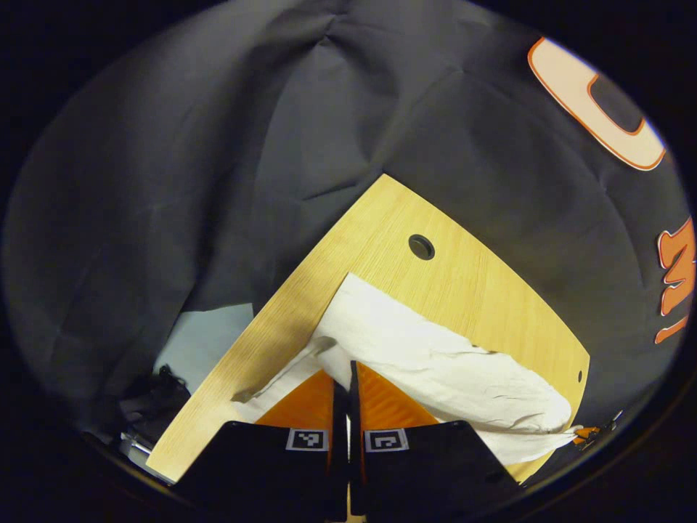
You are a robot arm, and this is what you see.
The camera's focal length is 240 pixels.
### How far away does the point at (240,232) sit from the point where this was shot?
494 mm

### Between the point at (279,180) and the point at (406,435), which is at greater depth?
the point at (279,180)

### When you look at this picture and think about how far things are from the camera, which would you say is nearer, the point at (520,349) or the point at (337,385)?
the point at (337,385)

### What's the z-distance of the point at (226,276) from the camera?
656 mm

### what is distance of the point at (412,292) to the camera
365 mm

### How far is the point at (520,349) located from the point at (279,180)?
647 mm

